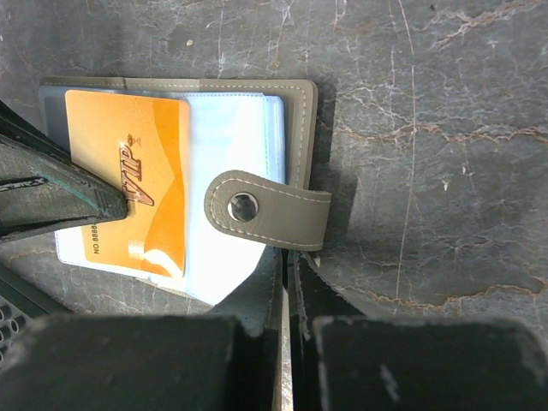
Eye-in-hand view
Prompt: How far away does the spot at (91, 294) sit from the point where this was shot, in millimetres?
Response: Roughly 230 mm

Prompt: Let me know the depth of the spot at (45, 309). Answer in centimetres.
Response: Roughly 24 cm

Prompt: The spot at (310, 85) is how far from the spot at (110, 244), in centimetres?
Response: Roughly 13 cm

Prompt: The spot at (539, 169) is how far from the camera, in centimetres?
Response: Roughly 11 cm

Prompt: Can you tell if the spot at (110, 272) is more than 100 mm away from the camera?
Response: Yes

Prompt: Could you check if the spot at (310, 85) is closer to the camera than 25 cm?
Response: Yes

